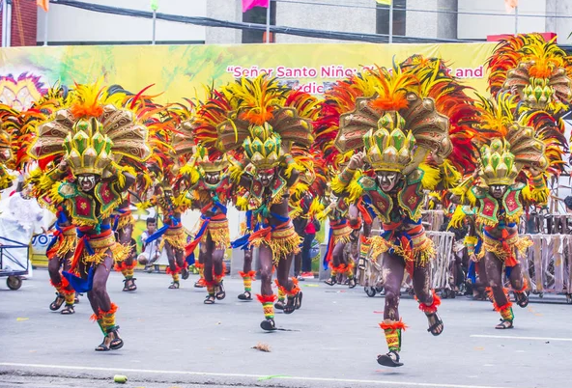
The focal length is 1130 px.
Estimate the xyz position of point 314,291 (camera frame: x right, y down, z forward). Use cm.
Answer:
(47, 163, 1886)

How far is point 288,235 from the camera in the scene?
45.2 feet

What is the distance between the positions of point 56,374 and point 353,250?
10.4 meters

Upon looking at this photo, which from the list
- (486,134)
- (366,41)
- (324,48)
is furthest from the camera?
(366,41)

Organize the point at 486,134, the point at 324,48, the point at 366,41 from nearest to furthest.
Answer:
the point at 486,134 < the point at 324,48 < the point at 366,41

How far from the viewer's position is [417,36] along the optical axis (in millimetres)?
28399

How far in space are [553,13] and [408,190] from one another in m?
18.8

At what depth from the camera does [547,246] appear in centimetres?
1701

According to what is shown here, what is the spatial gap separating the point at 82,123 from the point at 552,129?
24.9 ft

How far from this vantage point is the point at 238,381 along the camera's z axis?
9.34m

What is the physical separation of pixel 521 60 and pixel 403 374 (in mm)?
10452

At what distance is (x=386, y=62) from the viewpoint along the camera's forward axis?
21168mm

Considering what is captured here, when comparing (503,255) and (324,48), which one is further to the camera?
(324,48)

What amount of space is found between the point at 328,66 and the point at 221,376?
41.8 feet

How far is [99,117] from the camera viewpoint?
1145 cm

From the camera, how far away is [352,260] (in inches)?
779

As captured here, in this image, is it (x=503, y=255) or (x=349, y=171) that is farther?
(x=503, y=255)

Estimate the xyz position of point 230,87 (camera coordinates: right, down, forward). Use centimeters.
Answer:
(-69, -133, 1407)

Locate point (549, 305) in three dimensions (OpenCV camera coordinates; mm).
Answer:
(3963, 1680, 17056)

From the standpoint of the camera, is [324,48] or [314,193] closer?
[314,193]

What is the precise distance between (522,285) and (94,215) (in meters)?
5.68

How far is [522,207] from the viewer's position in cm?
1375

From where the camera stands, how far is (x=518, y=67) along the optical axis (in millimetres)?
19024
